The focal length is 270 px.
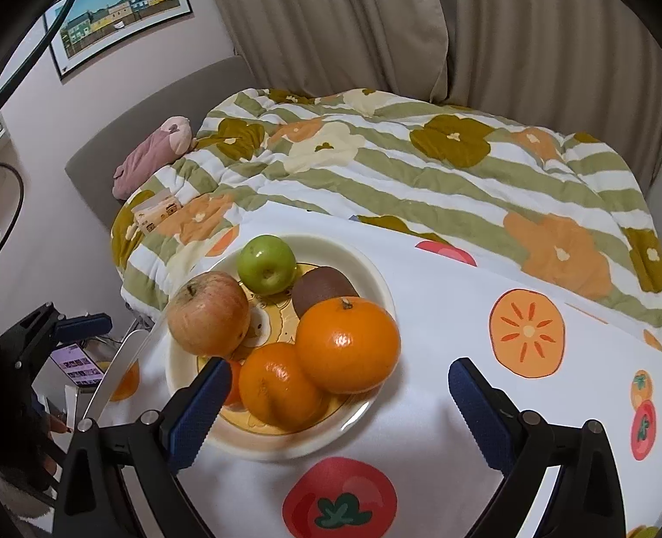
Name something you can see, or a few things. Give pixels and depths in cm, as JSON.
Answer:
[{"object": "large orange", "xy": [348, 346], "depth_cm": 12.5}, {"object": "plate", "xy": [372, 275], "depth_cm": 19.9}, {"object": "kiwi", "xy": [322, 286], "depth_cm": 19.4}]

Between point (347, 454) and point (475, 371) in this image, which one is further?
point (347, 454)

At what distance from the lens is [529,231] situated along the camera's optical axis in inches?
16.85

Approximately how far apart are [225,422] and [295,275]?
5.38 inches

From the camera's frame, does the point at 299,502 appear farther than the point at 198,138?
No

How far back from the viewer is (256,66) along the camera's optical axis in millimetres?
1121

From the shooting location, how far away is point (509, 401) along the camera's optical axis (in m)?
0.067

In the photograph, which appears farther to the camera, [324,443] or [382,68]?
[382,68]

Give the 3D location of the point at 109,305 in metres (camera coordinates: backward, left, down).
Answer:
(-0.939, 1.070, 0.153)

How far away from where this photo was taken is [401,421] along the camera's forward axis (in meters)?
0.158

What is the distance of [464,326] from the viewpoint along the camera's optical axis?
0.623 ft

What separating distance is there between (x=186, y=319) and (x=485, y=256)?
45.9 cm

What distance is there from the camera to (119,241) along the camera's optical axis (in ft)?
2.283

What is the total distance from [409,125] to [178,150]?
2.624 feet

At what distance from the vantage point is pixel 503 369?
0.161 meters

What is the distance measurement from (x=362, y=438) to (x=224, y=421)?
0.106 m

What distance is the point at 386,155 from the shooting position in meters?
0.657

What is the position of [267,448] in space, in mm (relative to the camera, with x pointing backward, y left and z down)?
(-137, 41, 112)
